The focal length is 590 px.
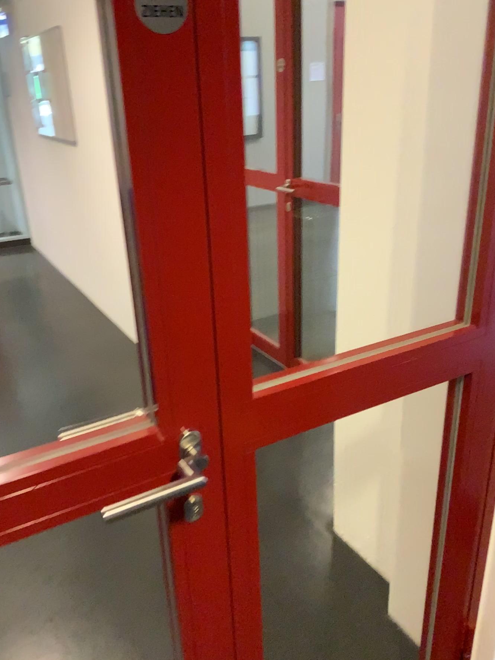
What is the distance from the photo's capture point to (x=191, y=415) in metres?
0.84

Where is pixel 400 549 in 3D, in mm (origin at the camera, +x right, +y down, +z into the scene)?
(439, 630, 1699)

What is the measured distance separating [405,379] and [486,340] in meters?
0.20

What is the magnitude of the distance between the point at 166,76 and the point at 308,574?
176 cm

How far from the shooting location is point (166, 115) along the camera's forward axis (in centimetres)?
68

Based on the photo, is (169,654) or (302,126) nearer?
(169,654)

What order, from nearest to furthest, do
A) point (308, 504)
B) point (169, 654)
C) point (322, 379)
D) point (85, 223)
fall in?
1. point (322, 379)
2. point (169, 654)
3. point (308, 504)
4. point (85, 223)

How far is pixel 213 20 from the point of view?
672 mm

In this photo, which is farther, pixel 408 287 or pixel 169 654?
pixel 169 654

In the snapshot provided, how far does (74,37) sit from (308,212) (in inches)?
81.5

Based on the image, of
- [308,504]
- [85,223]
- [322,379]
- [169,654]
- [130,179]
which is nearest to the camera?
[130,179]

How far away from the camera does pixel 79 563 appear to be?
2095 millimetres

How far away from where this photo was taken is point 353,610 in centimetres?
185

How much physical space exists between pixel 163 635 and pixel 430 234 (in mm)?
1406

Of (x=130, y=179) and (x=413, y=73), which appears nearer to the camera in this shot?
(x=130, y=179)

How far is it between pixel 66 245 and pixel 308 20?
2717 mm

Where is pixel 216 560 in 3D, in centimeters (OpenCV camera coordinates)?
(-5, 37, 96)

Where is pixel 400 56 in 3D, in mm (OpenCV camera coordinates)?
(377, -675, 1461)

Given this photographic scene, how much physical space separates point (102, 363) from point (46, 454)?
2.90 m

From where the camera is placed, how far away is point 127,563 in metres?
2.09

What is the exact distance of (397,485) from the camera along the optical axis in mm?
1750

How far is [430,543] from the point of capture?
4.68 ft

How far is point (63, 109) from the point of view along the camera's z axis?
4062 mm
